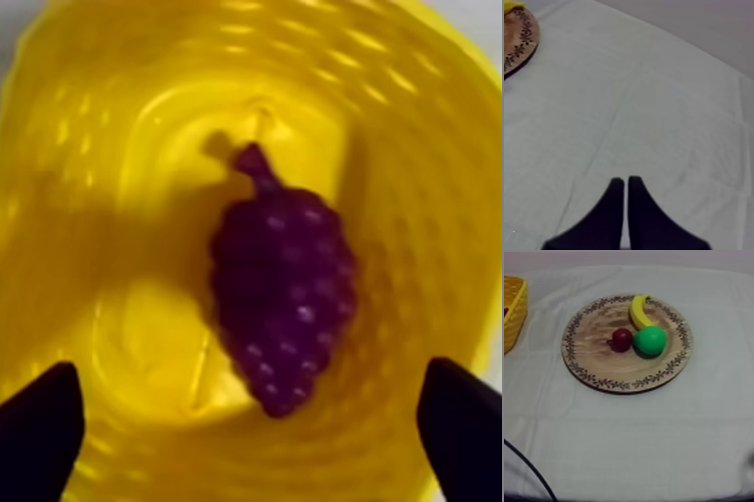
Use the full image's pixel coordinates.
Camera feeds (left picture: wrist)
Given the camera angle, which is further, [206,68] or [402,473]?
[206,68]

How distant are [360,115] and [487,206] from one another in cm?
9.0

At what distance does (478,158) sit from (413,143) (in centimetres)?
4.0

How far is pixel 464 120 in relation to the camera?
19.0 cm

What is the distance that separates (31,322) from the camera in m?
0.21

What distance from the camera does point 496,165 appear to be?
180 mm

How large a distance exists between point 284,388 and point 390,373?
51 mm

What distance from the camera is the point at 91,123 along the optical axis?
0.756 feet

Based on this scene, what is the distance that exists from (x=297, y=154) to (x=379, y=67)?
7.2cm

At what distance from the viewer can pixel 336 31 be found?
0.646 ft

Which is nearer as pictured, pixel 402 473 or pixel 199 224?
pixel 402 473

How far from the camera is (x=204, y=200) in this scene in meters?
0.27

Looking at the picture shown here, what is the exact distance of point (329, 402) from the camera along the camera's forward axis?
0.24 meters

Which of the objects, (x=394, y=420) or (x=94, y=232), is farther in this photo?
(x=94, y=232)

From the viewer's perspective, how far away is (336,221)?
0.790ft

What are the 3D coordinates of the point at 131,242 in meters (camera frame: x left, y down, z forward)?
(0.062, -0.005, 0.264)

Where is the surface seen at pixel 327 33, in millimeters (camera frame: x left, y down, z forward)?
(-32, -91, 200)

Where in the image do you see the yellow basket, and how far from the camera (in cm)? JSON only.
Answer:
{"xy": [61, 175], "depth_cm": 21.8}
